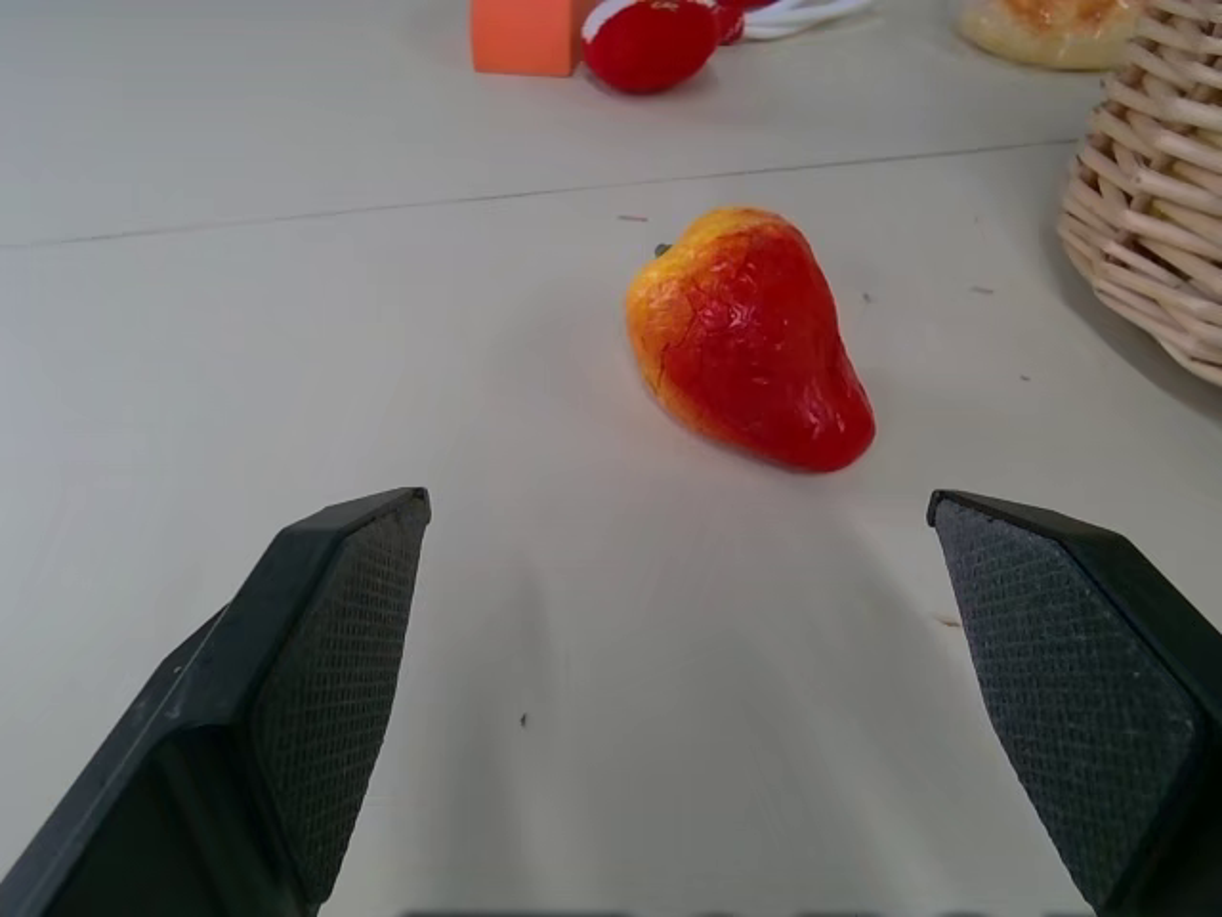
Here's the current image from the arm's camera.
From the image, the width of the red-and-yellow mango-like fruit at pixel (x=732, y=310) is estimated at 50 millimeters.
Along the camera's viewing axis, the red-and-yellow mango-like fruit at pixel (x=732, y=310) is 179 millimeters out.
